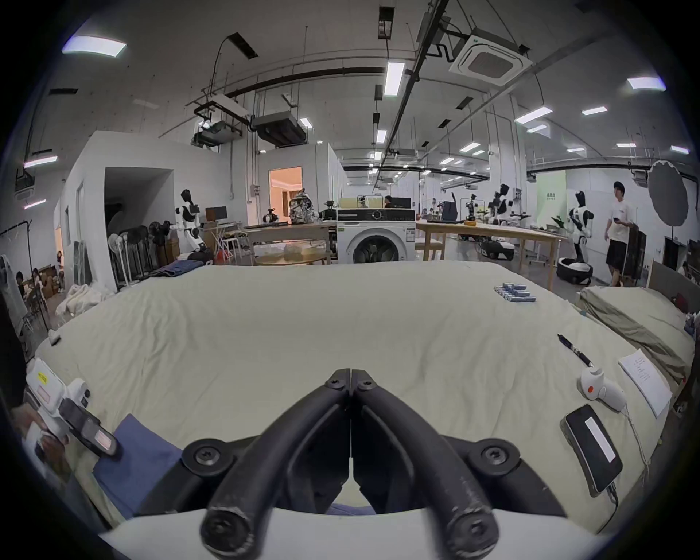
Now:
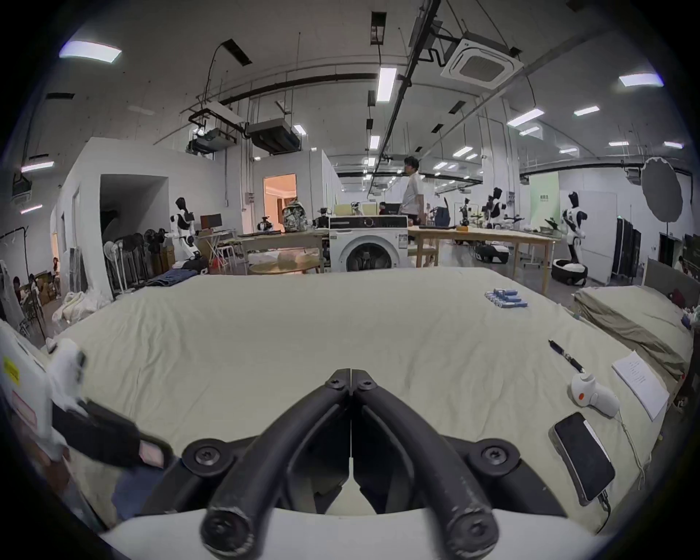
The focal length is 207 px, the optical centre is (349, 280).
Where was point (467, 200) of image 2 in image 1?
[473, 196]
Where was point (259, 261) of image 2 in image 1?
[265, 253]
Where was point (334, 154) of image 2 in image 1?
[340, 148]
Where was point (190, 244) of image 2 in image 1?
[196, 236]
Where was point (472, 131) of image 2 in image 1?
[479, 127]
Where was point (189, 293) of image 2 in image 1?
[195, 284]
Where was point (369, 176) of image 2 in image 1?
[375, 170]
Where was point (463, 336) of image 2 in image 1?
[474, 329]
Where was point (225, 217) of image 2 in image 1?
[230, 210]
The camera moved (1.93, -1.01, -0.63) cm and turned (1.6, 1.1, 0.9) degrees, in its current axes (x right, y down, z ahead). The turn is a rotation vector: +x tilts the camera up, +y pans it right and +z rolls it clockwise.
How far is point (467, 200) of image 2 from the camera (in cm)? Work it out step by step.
In image 1: (473, 196)
Lens distortion: too large to triangulate
Depth: about 567.8 cm
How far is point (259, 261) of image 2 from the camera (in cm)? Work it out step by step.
In image 1: (265, 253)
Lens distortion: small
Corrected for the turn = (265, 253) rotated by (-1.6, -1.1, -0.9) degrees = (260, 260)
Disparity in x = 260 - 259 = 1 px, too small to triangulate
Depth: about 213.7 cm
